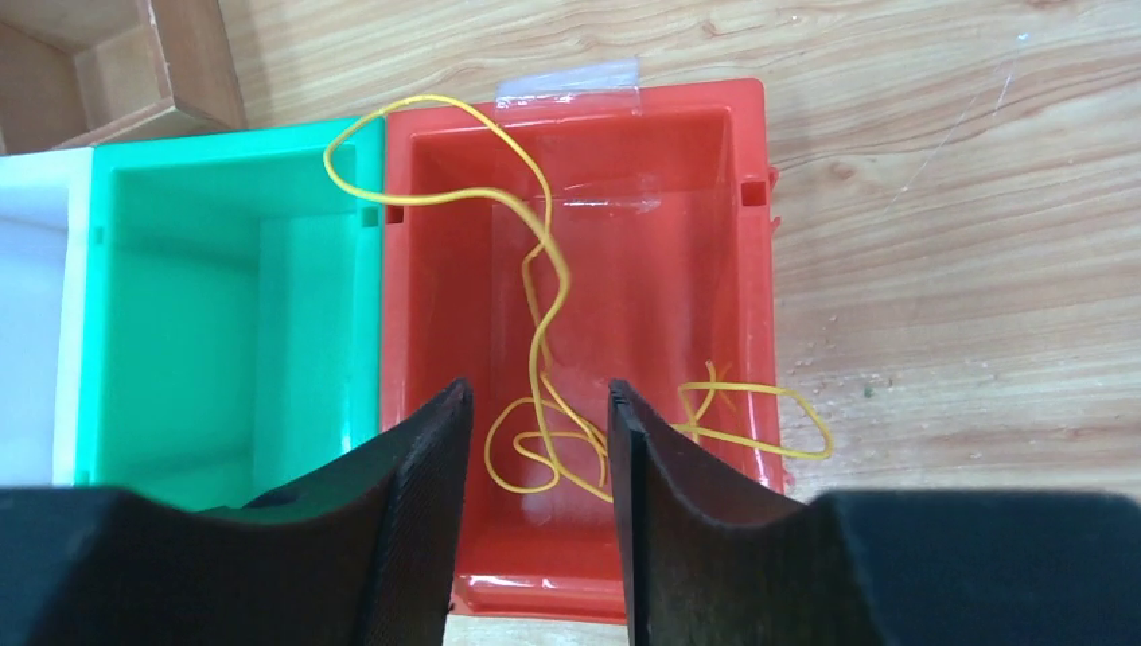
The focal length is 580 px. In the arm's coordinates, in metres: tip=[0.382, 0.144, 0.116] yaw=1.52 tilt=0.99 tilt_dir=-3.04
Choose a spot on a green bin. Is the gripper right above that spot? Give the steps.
Green bin: pixel (232, 380)
Spot straight below the gripper: (605, 391)
Offset right in the image ≈ -0.172 m
Offset up in the image ≈ 0.004 m
Image right, in the arm's axes = (cos(yaw), sin(yaw)) = (cos(1.52), sin(1.52)) = (0.051, 0.999)
Image up, in the arm's axes = (-sin(yaw), cos(yaw)) = (-0.999, 0.051)
Move = offset right × image right + offset up × image up = -0.172 × (0.051, 0.999) + 0.004 × (-0.999, 0.051) = (-0.013, -0.172) m
Goal = tip + move = (0.382, 0.144) + (-0.013, -0.172) = (0.369, -0.028) m
Length of the move = √((-0.013)² + (-0.172)²) = 0.172 m
Lined up (within 0.02 m)? 0.172 ≥ 0.02, so no
